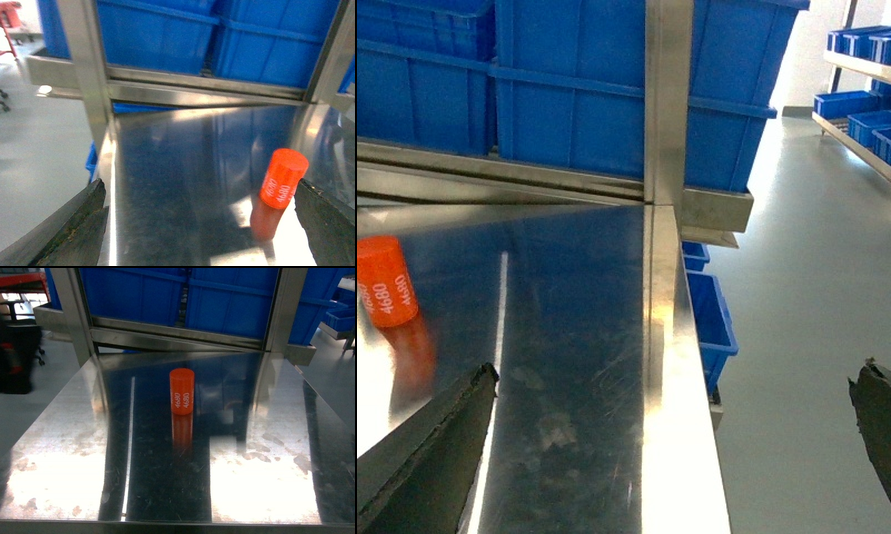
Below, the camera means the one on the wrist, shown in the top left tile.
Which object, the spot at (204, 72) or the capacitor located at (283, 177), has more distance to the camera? The spot at (204, 72).
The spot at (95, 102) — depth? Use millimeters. 563 mm.
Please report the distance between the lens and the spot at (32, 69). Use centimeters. 54.6 cm.
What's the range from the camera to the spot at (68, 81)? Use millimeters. 572 mm.
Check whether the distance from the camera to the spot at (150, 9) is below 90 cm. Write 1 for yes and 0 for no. 1
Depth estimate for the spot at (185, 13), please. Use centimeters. 59.0 cm.
